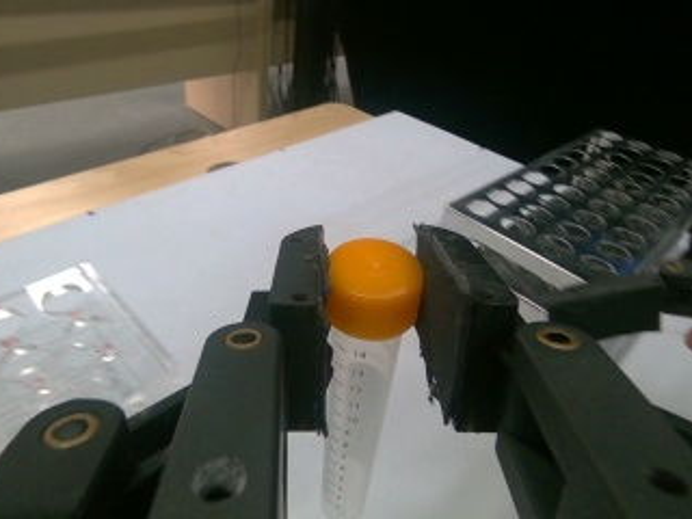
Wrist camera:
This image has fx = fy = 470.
How far away from the viewer does the metal rack at (597, 195) sit? I need it in m.
=> 0.324m
Distance from the cap at (375, 286) to the metal rack at (597, 195)? I need it in m.
=> 0.283m
How far does pixel (433, 100) sit from pixel (20, 46)? I need it in m.
=> 1.103m
Is the cap at (375, 286) less than 0.05m out from the lens? Reply YES or NO.
=> NO
How much distance lies between pixel (16, 260) and pixel (217, 81), point to point? I need it in m.
=> 1.760m
Tell me the distance from the viewpoint to pixel (20, 46). I need it in m.
=> 1.186m
